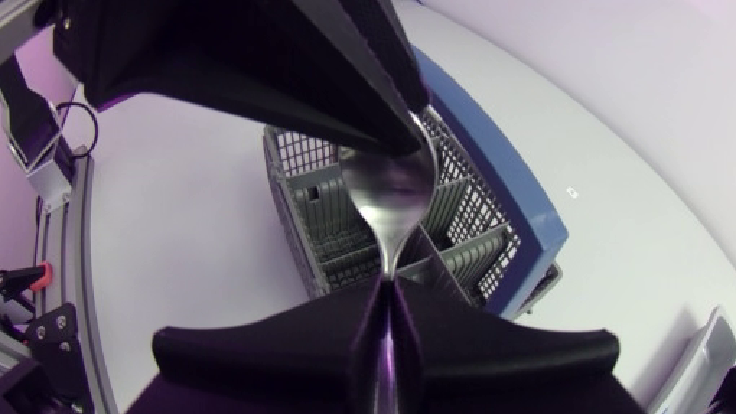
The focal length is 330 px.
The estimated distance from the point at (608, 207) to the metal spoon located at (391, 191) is 44.9 cm.
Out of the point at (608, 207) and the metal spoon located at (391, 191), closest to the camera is the metal spoon located at (391, 191).
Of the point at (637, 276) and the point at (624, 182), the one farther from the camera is the point at (624, 182).
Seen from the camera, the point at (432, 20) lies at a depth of 75.2 cm.
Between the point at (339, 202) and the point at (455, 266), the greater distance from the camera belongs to the point at (339, 202).
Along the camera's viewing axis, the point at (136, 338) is 25.2 cm out.
